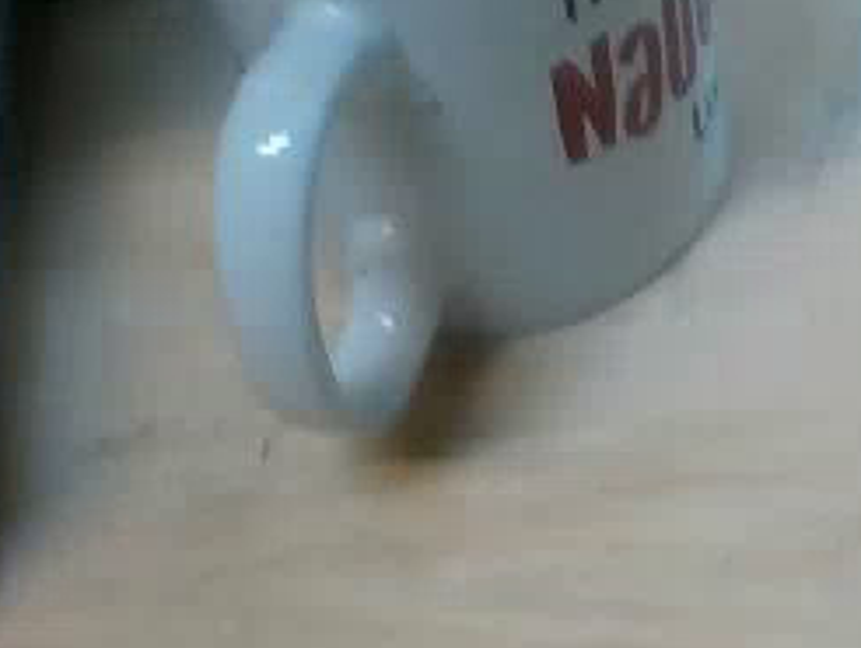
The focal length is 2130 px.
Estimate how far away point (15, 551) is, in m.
0.384
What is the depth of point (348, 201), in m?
0.356
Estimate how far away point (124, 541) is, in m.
0.378
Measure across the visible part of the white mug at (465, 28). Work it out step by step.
Actual span: about 7.8 cm
Edge pixels: (238, 54), (711, 2)
Apparent span = sqrt((711 - 238)^2 + (54 - 2)^2) = 476 px
